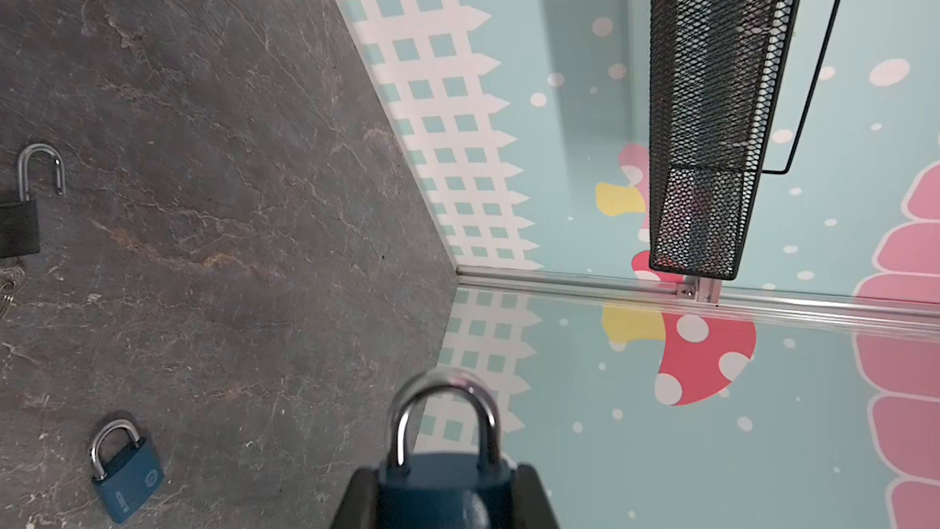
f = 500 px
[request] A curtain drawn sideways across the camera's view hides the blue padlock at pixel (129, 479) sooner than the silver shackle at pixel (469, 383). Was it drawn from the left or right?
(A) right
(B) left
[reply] B
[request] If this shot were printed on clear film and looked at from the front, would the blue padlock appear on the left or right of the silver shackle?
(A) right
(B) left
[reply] B
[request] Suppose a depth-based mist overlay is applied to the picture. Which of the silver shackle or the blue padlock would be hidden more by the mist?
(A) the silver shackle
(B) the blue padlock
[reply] B
